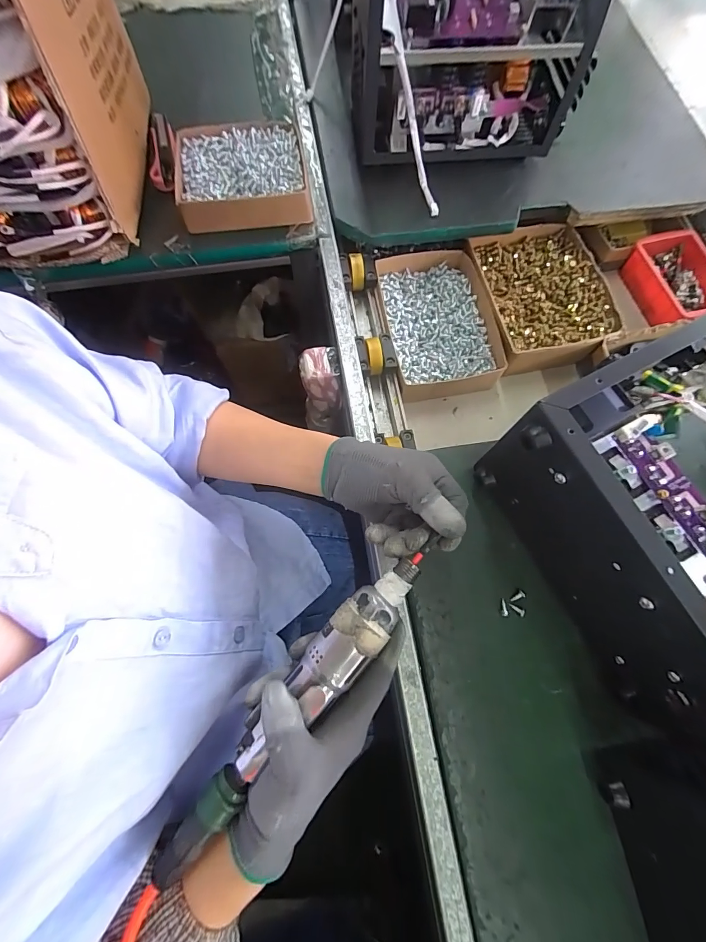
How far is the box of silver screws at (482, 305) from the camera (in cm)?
54.1
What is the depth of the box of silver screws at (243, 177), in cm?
51.1
